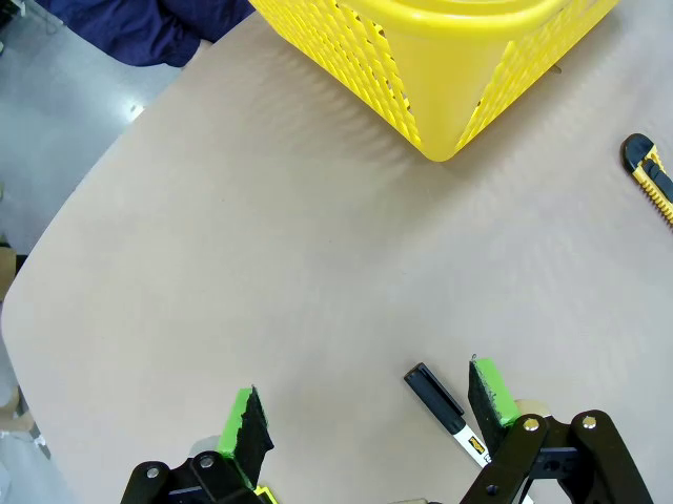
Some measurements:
Question: How far into the scene is the point at (368,86), counting from the camera in centimetres?
Answer: The point at (368,86) sits about 20.1 cm away.

Question: Is distance camera to the point at (469,107) smaller than 10 cm?
Answer: No.

Question: What's the 3D distance the point at (113,192) to the point at (268,106) in centimetres?
Answer: They're about 16.4 cm apart.

Question: Checking: how far is the point at (113,192) from my camera right now in centimetres?
Answer: Depth: 30.5 cm.

Question: Find the distance between the point at (348,183) and the point at (368,86). (Unit: centimetres)
Answer: Around 7.5 cm.

Question: What's the depth of the point at (383,257) in this frame in centimetres?
Answer: 24.9 cm, roughly.

Question: Give the depth of the point at (421,208) relative to the camera. (Unit: centimetres)
Answer: Roughly 24.8 cm.

Question: Find the real distance, not the image one, between the point at (383,257) and the point at (421,208). (Unit: centimetres)
Answer: That's roughly 4.2 cm.

